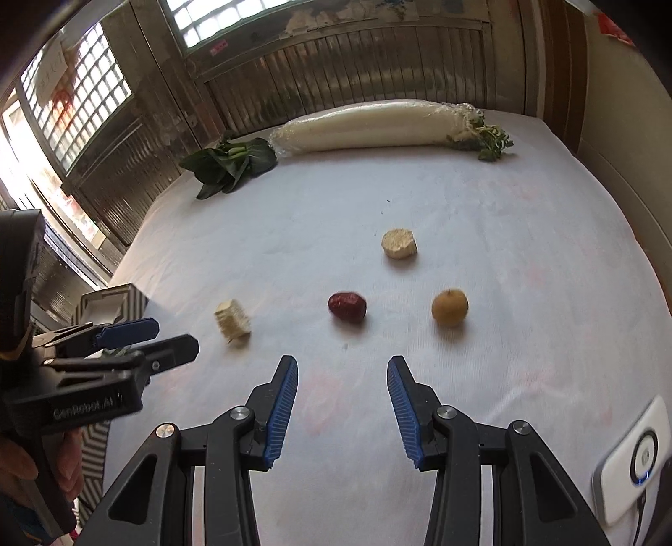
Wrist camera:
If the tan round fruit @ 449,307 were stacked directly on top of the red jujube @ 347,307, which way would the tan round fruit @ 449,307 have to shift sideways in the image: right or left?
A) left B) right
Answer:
A
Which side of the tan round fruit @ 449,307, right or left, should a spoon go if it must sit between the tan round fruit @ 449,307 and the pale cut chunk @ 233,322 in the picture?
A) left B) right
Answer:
A
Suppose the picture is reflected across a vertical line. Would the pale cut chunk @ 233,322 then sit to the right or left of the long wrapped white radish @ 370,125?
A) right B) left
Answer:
A
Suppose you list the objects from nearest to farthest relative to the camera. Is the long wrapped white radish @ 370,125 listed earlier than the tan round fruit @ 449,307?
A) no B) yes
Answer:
A
